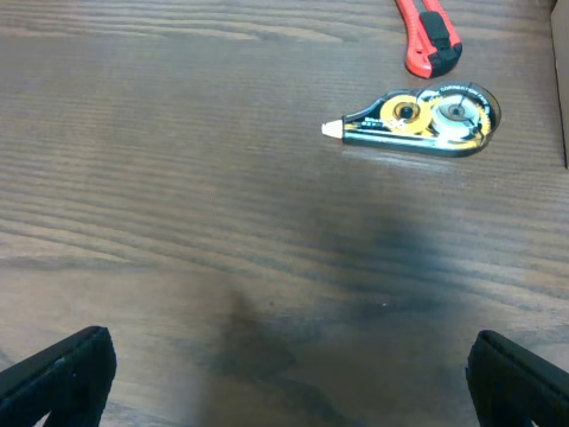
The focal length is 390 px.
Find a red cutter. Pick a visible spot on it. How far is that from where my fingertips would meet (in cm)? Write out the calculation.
Where the fingertips would meet: pixel (286, 349), depth ≈ 9.5 cm
Red cutter: pixel (434, 43), depth ≈ 27.2 cm
Forward = object depth − fingertip depth = 27.2 − 9.5 = 17.7 cm
Right of the fingertips ≈ 10.4 cm
Down from the fingertips ≈ -15.4 cm
Total distance = √(forward² + right² + down²) = √(17.7² + 10.4² + (-15.4)²) = 25.7 cm
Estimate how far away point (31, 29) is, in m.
0.40
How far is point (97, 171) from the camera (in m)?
0.28
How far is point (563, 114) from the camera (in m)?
0.25
